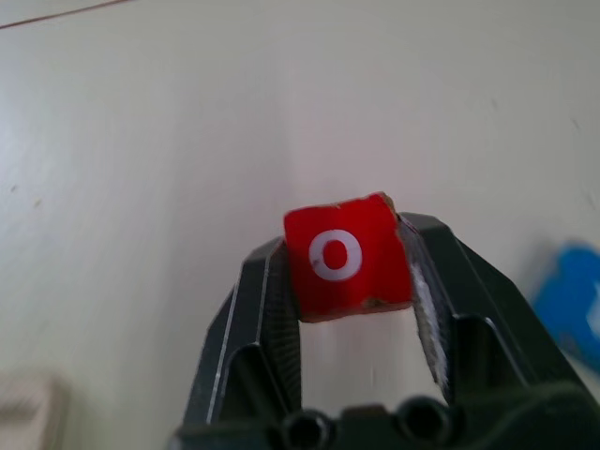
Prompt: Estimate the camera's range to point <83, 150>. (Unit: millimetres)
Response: around 152 mm

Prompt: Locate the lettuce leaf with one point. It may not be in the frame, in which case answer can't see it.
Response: can't see it

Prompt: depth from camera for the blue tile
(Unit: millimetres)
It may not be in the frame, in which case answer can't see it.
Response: around 118 mm

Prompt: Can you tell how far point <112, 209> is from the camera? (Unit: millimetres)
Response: around 142 mm

